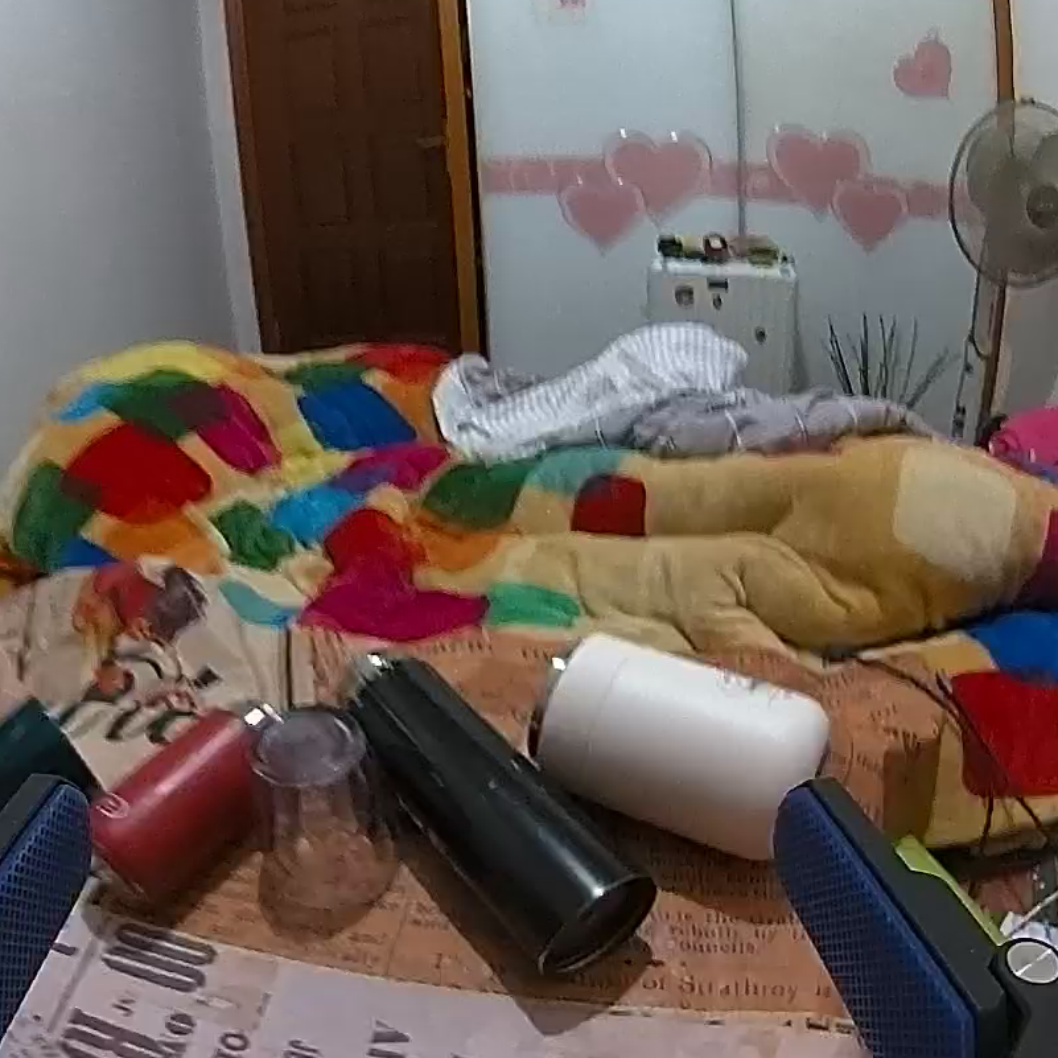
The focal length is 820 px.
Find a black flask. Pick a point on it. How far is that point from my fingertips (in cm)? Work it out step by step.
Where the fingertips would meet: pixel (431, 786), depth: about 12.9 cm
Black flask: pixel (505, 823), depth: about 34.0 cm
Forward = object depth - fingertip depth = 34.0 - 12.9 = 21.1 cm
Right of the fingertips: about 3.4 cm
Down from the fingertips: about 7.7 cm
Distance = sqrt(forward^2 + right^2 + down^2) = sqrt(21.1^2 + 3.4^2 + 7.7^2) = 22.7 cm
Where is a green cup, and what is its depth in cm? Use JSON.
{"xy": [15, 750], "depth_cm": 40.4}
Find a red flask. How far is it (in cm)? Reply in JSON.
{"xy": [175, 803], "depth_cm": 37.6}
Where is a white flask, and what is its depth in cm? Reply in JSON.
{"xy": [680, 762], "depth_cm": 35.2}
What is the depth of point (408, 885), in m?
0.385
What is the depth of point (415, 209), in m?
2.682
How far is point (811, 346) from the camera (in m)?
2.010
